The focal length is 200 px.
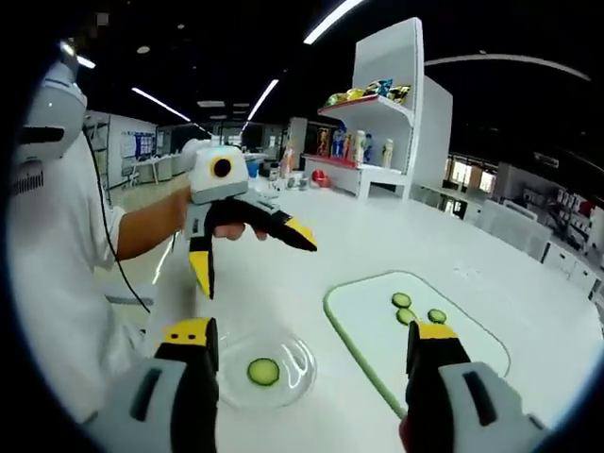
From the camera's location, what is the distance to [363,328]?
0.733 feet

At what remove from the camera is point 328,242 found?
0.47 metres

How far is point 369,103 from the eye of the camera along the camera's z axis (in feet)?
2.87

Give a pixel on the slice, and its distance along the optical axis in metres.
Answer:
(263,372), 0.155 metres

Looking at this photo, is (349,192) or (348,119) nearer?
(349,192)

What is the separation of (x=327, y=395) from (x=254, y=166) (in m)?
1.33

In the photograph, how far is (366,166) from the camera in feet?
3.01

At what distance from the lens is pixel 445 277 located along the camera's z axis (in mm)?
348

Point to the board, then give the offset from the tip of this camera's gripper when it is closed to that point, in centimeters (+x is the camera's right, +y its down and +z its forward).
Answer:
(377, 340), offset (6.5, 8.2, 7.8)

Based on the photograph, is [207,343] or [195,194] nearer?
[207,343]

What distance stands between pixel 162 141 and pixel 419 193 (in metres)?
7.37

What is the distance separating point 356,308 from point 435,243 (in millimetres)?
407

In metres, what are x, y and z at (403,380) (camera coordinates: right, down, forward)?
(0.094, 0.163, 0.148)

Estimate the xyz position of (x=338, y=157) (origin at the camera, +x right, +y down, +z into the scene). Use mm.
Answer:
(144, -429, 1160)

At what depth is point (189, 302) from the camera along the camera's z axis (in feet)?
0.75

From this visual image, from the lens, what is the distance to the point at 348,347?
201mm

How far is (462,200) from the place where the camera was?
1883mm

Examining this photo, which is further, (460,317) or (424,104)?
(424,104)

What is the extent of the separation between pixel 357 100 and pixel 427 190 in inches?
83.88
